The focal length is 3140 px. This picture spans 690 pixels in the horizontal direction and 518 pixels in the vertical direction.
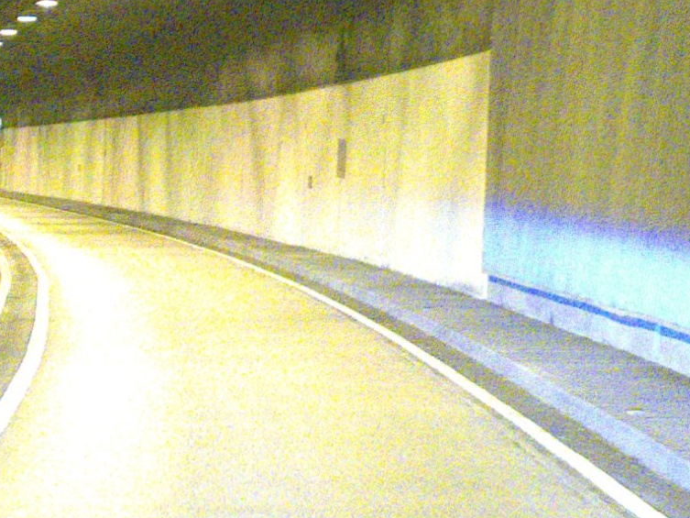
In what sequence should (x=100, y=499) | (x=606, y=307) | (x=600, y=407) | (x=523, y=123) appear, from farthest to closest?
(x=523, y=123)
(x=606, y=307)
(x=600, y=407)
(x=100, y=499)

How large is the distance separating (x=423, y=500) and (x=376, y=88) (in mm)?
32748

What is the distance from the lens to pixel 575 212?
2791 cm

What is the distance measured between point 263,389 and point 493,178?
13780mm

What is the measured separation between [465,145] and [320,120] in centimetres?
1773

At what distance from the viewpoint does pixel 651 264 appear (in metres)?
23.8

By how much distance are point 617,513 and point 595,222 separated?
13.0 metres

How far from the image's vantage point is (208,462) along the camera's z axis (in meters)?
16.0

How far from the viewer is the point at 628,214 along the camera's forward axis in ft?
82.1

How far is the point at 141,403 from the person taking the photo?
20.1m

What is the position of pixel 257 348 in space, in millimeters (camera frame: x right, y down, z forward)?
(-706, 728, 25574)

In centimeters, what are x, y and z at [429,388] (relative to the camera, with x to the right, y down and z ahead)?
(58, 88, 2146)

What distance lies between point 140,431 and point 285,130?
140 feet

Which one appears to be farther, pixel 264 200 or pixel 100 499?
pixel 264 200

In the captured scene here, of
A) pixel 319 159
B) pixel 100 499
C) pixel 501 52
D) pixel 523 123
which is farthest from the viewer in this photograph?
pixel 319 159

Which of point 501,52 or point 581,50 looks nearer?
point 581,50

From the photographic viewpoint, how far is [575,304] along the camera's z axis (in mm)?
28209

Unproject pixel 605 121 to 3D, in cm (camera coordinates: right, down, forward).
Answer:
(220, -115, 2653)

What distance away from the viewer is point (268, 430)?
18.0m

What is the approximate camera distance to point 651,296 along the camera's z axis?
78.0 ft

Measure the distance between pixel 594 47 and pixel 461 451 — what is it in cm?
1065

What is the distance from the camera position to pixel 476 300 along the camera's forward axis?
3164 cm

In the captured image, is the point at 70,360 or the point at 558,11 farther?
the point at 558,11
